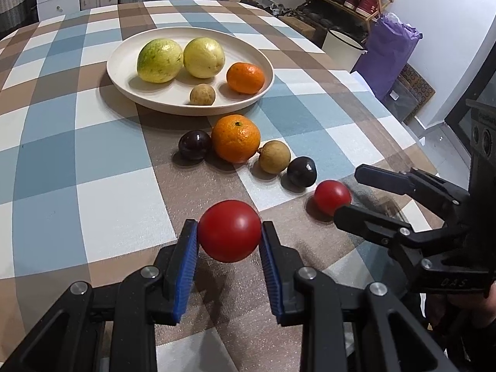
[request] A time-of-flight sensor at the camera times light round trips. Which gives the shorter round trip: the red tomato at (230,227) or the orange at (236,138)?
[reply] the red tomato
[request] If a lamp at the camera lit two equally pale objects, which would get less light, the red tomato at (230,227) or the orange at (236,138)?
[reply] the orange
